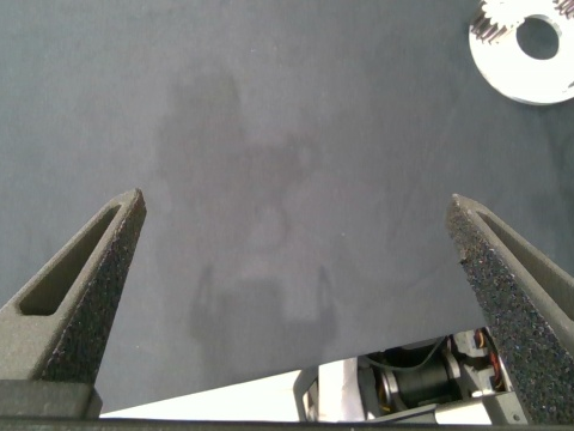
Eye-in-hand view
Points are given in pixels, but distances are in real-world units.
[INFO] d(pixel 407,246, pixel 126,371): 27.8 centimeters
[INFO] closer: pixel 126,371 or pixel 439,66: pixel 126,371
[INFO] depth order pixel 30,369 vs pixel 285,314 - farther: pixel 285,314
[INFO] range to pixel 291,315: 35.2 centimeters
